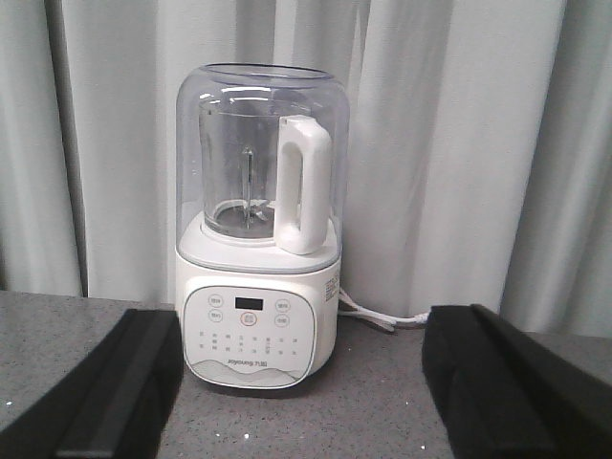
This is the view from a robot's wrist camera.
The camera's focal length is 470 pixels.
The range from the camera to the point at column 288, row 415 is 54.0 cm.
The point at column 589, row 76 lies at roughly 62.0 cm from the camera.
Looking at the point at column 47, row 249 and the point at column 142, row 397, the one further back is the point at column 47, row 249.
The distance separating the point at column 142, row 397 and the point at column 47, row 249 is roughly 73.5 cm.
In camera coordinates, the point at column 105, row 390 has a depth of 7.9 cm.
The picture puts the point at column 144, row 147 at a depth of 67.5 cm.
